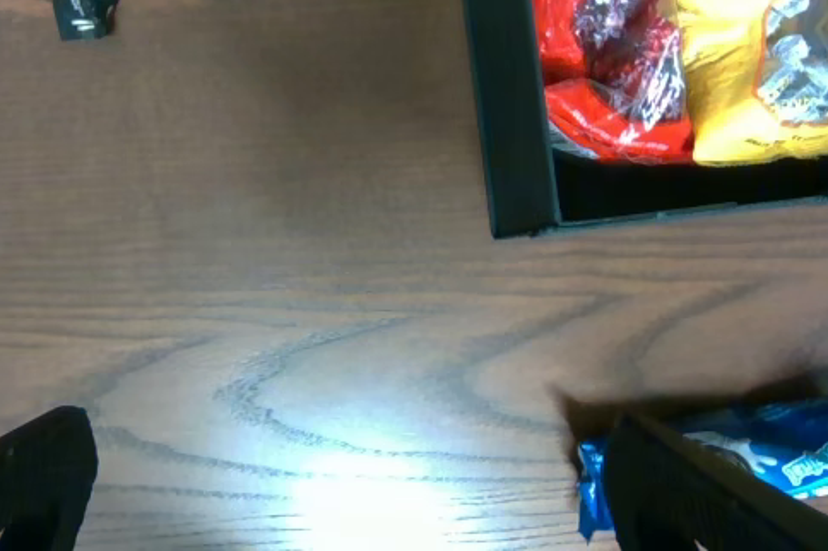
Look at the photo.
<question>Pushing the yellow packet at pixel (x=782, y=103) from its left side in the image, would it travel toward the middle or the edge of the photo?
1. the edge
2. the middle</question>
<answer>1. the edge</answer>
<question>Suppose a robot must pull the yellow packet at pixel (x=782, y=103), not push it, so it ends up further off-centre in the image. Which side of the yellow packet at pixel (x=782, y=103) should the gripper hold, left or right?
1. right
2. left</question>
<answer>1. right</answer>
